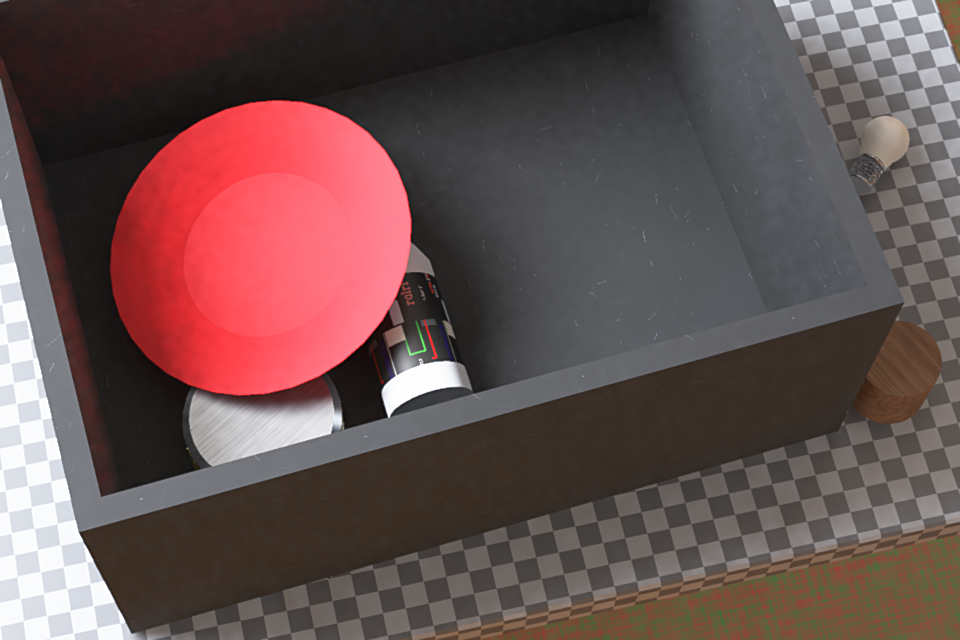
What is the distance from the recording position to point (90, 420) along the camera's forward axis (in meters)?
0.96

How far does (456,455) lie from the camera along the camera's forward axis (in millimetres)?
943

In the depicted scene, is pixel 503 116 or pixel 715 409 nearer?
pixel 715 409

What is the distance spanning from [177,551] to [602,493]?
0.800 feet

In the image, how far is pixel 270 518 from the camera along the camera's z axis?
3.095 ft

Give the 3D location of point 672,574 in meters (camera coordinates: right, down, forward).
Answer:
(0.103, 0.137, 1.058)

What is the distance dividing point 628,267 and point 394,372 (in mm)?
162

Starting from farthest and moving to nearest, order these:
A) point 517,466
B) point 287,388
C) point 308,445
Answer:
point 287,388, point 517,466, point 308,445

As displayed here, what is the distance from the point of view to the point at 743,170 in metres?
1.09

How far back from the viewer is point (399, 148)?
1.16 meters

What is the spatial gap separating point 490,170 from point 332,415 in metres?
0.19

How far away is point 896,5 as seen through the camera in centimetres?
121.1

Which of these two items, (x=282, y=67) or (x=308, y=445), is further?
(x=282, y=67)

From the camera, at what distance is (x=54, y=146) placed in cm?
113.4

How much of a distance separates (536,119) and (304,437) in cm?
25.3

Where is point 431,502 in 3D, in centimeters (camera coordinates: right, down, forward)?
(-2.4, 9.2, 99.4)

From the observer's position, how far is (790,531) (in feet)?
3.51

